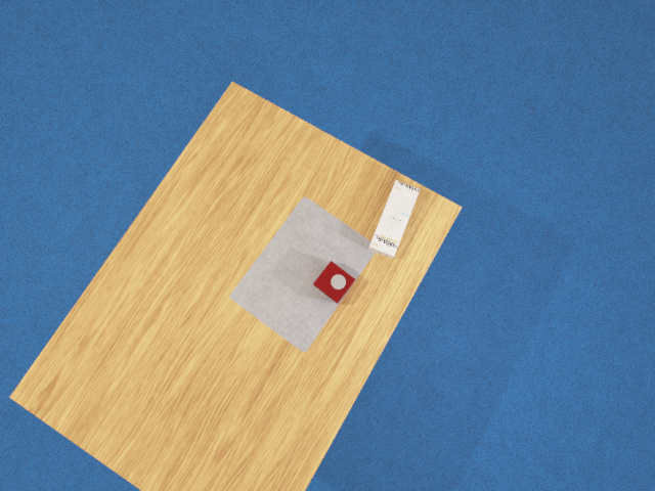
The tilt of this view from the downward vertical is 11 degrees.
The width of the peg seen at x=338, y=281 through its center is 4.4 centimetres.
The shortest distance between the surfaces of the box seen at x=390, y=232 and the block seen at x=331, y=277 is 10.5 centimetres.
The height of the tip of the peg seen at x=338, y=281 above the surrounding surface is 0.7 centimetres.
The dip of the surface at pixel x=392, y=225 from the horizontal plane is 0 degrees.
